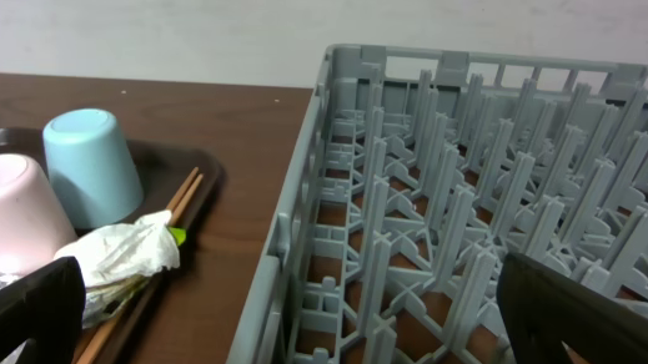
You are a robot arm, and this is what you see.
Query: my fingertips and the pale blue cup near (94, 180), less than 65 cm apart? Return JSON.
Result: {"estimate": true}
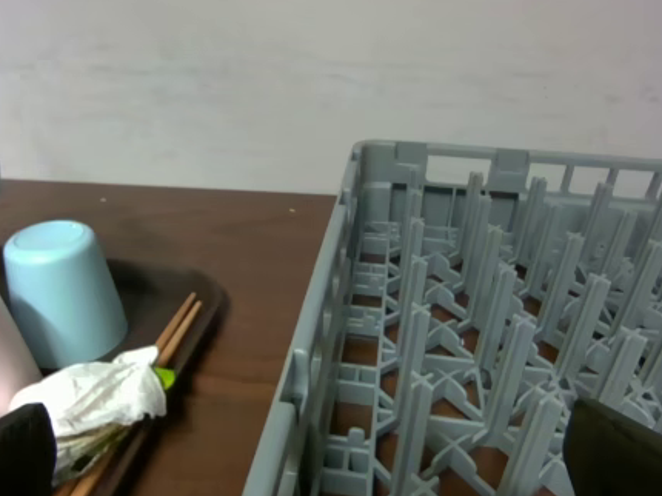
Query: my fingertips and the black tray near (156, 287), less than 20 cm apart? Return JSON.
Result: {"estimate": false}
